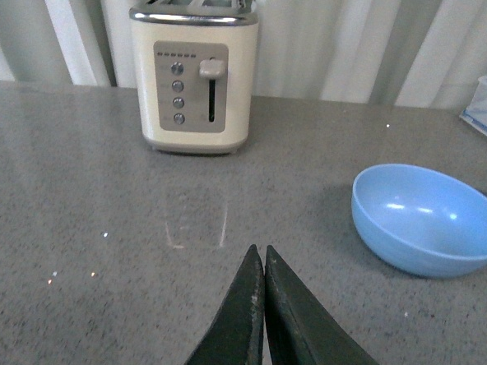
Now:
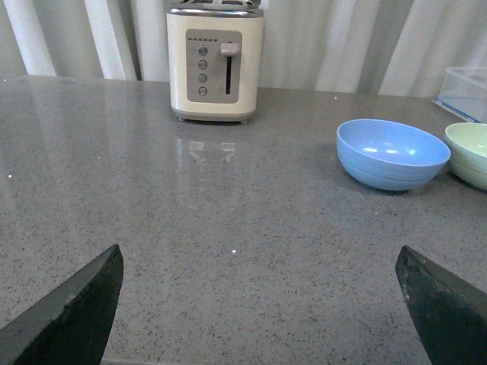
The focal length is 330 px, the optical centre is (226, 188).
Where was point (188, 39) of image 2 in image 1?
[158, 54]
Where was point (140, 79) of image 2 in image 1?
[115, 85]
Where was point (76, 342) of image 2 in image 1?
on the gripper
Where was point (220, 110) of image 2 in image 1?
[202, 140]
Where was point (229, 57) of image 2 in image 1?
[211, 79]
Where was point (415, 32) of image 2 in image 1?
[444, 33]
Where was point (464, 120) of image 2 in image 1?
out of view
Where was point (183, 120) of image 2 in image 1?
[157, 150]
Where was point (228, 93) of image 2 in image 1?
[211, 120]
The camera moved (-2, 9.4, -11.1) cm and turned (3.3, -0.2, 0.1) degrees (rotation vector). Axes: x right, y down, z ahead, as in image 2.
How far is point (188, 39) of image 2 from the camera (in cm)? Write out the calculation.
Same point in image 1: (158, 54)
Lens distortion: small
Corrected for the turn = (158, 54) rotated by (-3.3, 0.2, -0.1) degrees = (160, 76)
Shift in y = 76 - 39 = 37 px
Pixels from centre = 76 - 188 = -112 px
Depth = (focal length * move down - pixels from centre * move ahead) / shift = (330 * 9.4 - (-112) * (-11.1)) / 37 = (3102 - 1243.2) / 37 = 1858.8 / 37 = 50.2 cm
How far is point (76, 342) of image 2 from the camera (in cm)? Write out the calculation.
Same point in image 1: it moves with the camera, so can't triangulate
Depth ~ 7.4 cm
